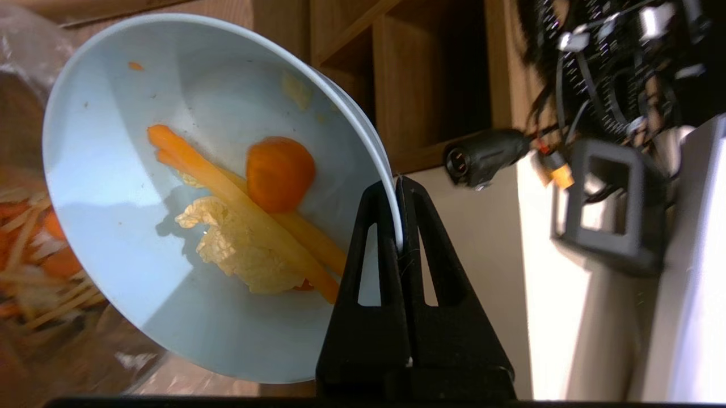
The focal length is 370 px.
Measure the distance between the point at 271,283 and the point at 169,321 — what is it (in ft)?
0.17

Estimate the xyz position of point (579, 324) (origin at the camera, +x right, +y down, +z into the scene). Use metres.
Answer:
(0.174, 0.094, 0.294)

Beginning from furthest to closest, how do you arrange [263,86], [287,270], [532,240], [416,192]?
[532,240], [287,270], [263,86], [416,192]

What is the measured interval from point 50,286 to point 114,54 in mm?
378

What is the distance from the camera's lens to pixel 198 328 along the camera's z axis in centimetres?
17.9

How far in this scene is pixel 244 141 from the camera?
0.18 meters

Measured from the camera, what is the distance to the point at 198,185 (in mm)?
200

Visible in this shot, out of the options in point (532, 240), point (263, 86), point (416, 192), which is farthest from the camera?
point (532, 240)

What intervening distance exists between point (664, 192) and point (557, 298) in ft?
0.48

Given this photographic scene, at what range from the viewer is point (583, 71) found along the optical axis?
275mm

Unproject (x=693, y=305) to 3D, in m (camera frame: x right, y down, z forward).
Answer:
(0.241, 0.071, 0.265)

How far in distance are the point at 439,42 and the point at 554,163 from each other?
237mm

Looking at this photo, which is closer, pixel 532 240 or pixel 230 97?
pixel 230 97

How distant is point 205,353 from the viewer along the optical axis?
0.560 feet

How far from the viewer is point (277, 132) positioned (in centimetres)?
18.2

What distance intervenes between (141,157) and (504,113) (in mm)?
239

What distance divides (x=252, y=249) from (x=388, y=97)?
10.34 inches

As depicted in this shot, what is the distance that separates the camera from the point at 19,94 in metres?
0.42

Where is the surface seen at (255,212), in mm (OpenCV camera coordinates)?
(-58, 3, 195)

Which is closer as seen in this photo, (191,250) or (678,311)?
(191,250)

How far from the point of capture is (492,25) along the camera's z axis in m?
0.28

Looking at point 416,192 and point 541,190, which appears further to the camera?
point 541,190

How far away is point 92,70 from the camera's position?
5.21 inches
